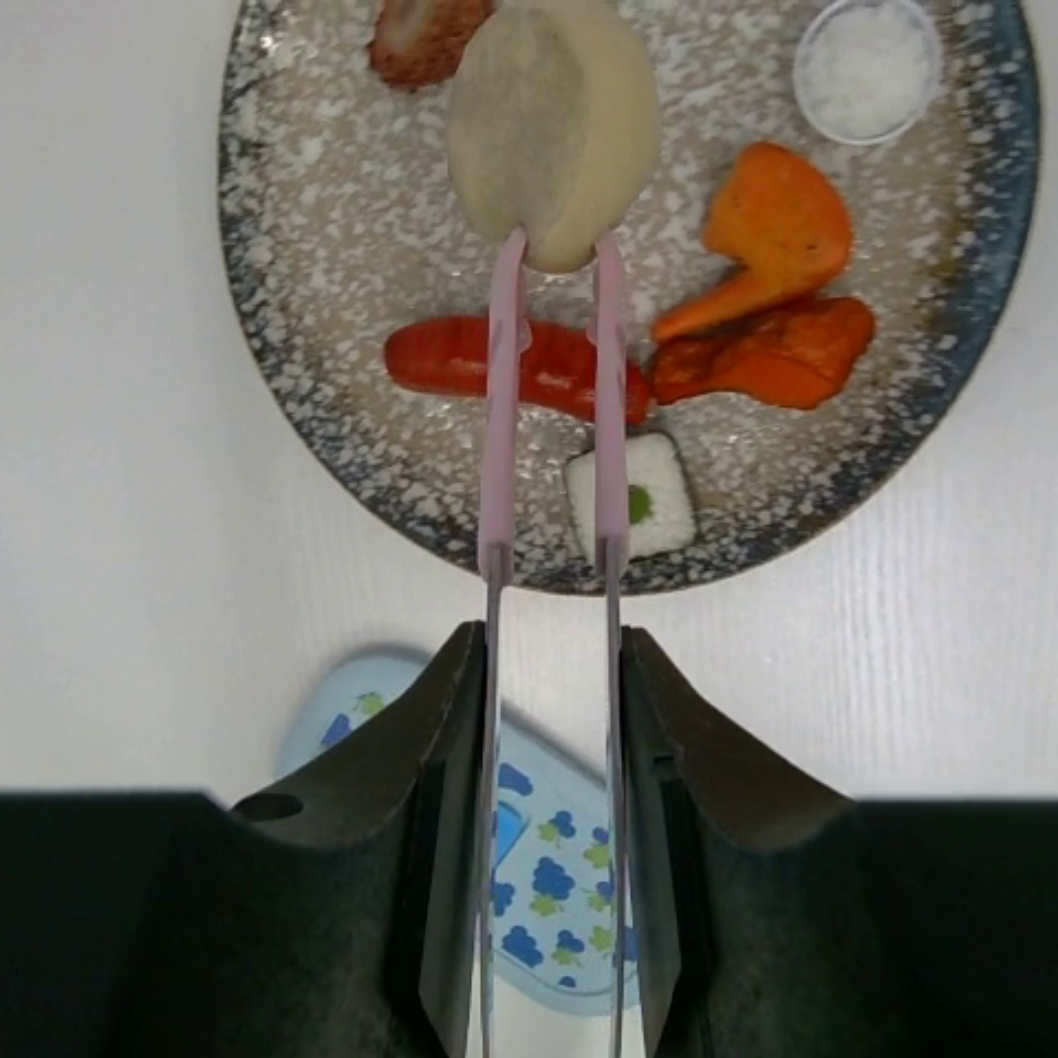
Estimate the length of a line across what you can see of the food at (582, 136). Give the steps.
Actual span ≈ 4.7 cm
Opposite edges: (448, 136), (660, 136)
Span in pixels = 660 − 448 = 212 px
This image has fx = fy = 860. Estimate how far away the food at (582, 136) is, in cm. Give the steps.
Depth = focal length × actual span ÷ span in pixels = 860 × 4.7 ÷ 212 = 19.1 cm
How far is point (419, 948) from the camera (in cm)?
6.1
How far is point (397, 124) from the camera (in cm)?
29.9
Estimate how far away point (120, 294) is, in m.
0.333
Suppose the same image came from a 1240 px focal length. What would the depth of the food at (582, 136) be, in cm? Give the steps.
Depth = focal length × actual span ÷ span in pixels = 1240 × 4.7 ÷ 212 = 27.5 cm
